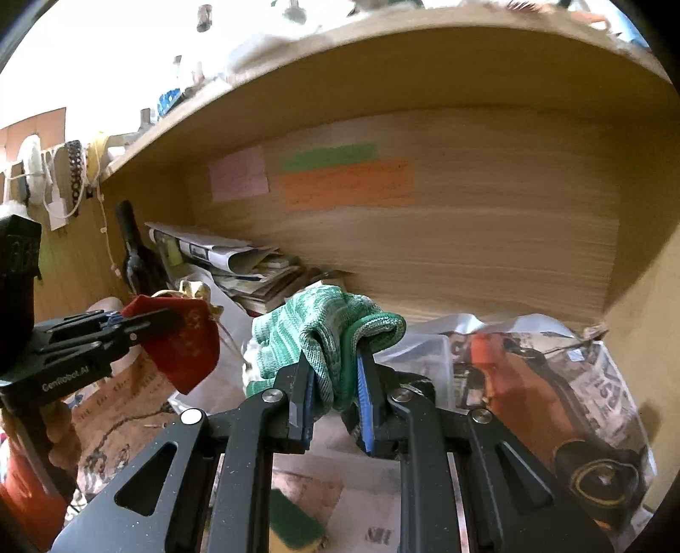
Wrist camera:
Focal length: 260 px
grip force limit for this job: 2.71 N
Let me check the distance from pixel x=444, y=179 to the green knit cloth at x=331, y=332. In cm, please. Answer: 27.9 cm
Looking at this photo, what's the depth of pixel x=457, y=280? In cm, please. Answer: 34.0 cm
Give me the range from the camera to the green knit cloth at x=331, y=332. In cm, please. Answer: 10.6 cm
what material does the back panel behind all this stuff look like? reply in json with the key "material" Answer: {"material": "wood"}
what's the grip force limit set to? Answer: the grip force limit is set to 2.71 N.
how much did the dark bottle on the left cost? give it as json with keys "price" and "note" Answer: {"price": null, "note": "can't tell the price from a photo"}
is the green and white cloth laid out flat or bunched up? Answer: it's bunched up between the gripper's jaws.
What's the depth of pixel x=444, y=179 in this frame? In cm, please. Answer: 29.4 cm
